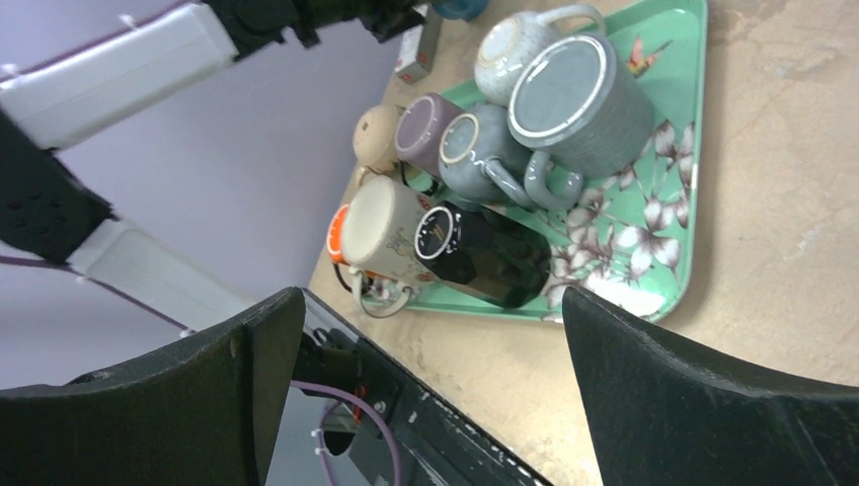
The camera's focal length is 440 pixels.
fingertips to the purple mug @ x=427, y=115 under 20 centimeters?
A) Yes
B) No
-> B)
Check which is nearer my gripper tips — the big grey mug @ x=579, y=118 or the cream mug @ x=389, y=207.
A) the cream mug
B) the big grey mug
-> B)
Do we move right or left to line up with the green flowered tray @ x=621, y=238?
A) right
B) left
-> A)
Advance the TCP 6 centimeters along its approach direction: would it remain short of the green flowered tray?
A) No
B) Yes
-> B)
